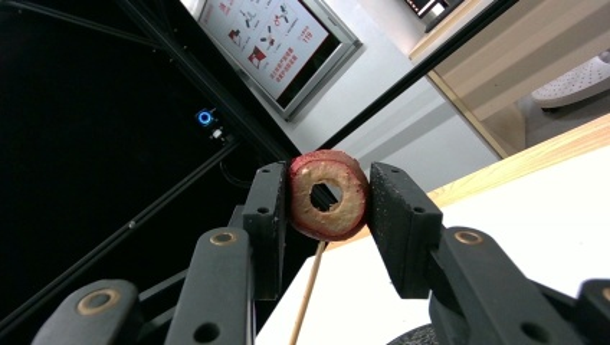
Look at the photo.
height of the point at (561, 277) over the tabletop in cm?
0.0 cm.

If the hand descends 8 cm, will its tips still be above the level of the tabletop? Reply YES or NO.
YES.

